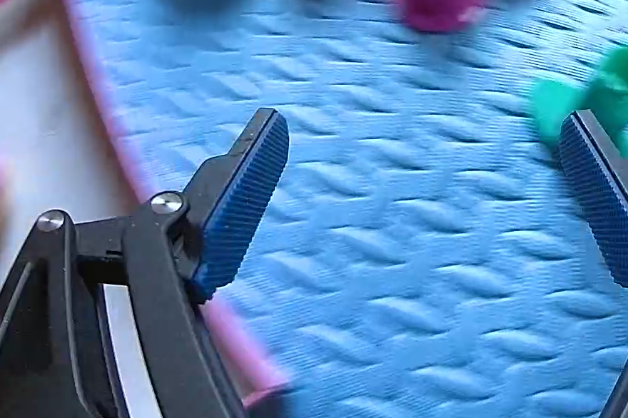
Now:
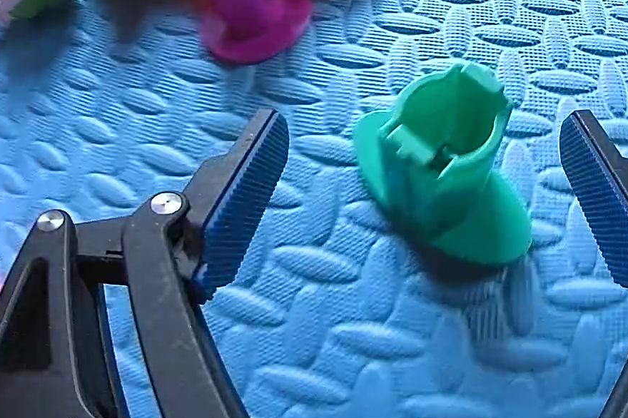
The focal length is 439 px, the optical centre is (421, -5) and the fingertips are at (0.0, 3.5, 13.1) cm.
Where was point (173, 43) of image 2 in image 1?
[361, 7]
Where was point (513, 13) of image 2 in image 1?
out of view
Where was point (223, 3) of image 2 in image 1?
out of view
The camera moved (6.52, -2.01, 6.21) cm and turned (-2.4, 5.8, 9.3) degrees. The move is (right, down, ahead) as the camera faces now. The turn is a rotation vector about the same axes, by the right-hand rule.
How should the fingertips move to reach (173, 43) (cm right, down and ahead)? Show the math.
Match in image 1: (361, 7)
Lens distortion: too large to triangulate
Estimated depth ≈ 19.6 cm
Right of the camera ≈ -12.5 cm
Down from the camera ≈ 2.4 cm
From the fingertips = (right, down, depth) − fingertips = (-12.5, 2.4, 19.6) − (0.0, 3.5, 13.1) = (-12.5, -1.1, 6.5) cm
Between the fingers? no
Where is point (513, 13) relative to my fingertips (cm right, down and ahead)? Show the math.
Match in image 1: out of view, so can't triangulate
Estimated depth ≈ 21.4 cm
Right of the camera = (x − centre x) × depth / focal length = (513 − 421) × 21.4 / 439 = 4.5 cm
Down from the camera = (y − centre y) × depth / focal length = (13 − (-5)) × 21.4 / 439 = 0.9 cm
From the fingertips = (right, down, depth) − fingertips = (4.5, 0.9, 21.4) − (0.0, 3.5, 13.1) = (4.5, -2.6, 8.3) cm
Between the fingers? no
